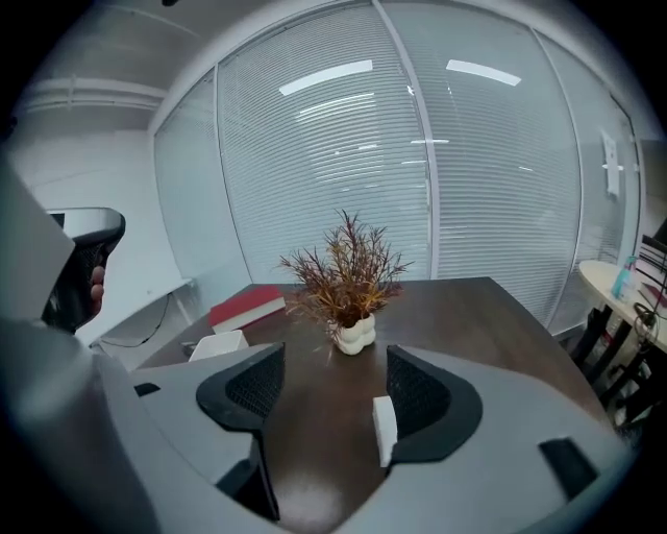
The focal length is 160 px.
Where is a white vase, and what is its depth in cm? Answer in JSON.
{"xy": [350, 332], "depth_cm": 29.4}
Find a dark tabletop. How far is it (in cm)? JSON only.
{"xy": [470, 312], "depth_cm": 35.4}
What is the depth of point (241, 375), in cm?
5.3
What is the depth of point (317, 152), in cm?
60.3
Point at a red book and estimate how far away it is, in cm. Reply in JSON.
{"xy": [248, 308], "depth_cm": 48.1}
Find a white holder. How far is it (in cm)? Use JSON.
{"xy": [217, 343], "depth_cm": 33.5}
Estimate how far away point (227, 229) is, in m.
0.866
